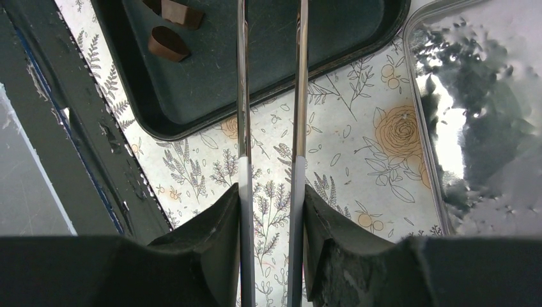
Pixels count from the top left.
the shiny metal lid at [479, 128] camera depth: 19.6 centimeters
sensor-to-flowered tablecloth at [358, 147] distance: 22.3 centimeters
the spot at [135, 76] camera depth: 25.8 centimeters
